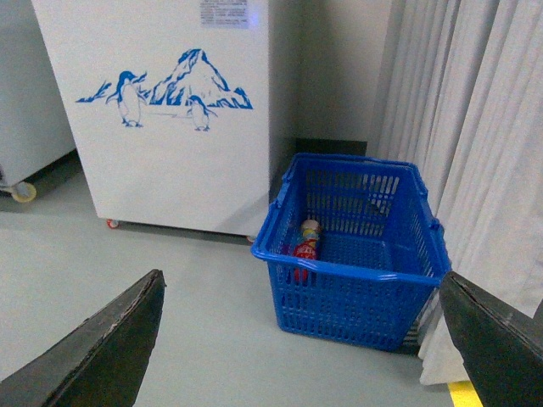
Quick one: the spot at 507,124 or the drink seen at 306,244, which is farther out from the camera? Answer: the drink seen at 306,244
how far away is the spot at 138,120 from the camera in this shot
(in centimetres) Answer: 79.0 centimetres
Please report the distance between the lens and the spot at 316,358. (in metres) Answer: 0.680 metres
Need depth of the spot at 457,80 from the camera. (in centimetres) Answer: 56.3 centimetres
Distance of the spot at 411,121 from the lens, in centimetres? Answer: 88.5 centimetres
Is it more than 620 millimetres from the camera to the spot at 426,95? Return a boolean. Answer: true
